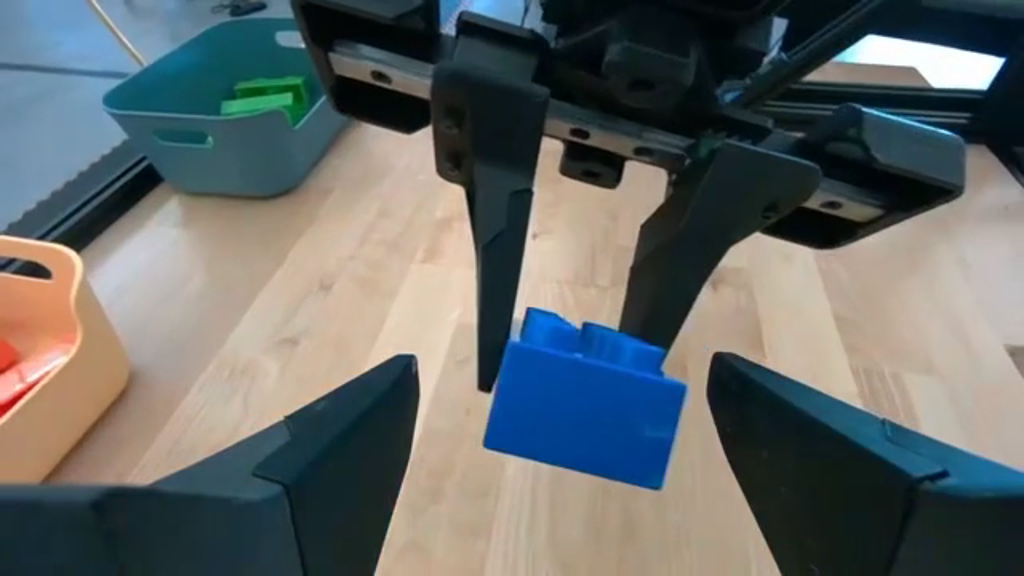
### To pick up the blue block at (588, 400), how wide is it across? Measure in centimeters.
3.4 cm, roughly.

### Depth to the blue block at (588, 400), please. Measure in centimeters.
Roughly 9.5 cm from the viewpoint.

